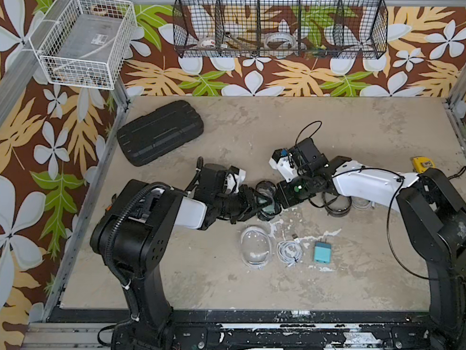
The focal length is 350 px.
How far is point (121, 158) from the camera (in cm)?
105.3
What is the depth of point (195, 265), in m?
0.87
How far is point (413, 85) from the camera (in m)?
1.23
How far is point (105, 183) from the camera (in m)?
1.03
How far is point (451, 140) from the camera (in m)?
1.14
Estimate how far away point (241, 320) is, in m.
0.81
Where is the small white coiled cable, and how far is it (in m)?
(290, 252), 0.891 m
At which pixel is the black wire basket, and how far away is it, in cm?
(261, 20), 99.8 cm
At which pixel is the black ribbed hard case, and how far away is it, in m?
(178, 121), 1.098 m
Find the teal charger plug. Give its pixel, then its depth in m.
(322, 252), 0.873 m
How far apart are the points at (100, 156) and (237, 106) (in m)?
0.48
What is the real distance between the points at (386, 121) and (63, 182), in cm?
99.6
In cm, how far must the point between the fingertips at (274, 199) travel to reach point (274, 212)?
3.4
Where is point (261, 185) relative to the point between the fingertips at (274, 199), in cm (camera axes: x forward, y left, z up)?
1.2, 3.7, 3.9
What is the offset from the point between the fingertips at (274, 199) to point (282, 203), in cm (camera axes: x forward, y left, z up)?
-9.6, -1.9, 0.9
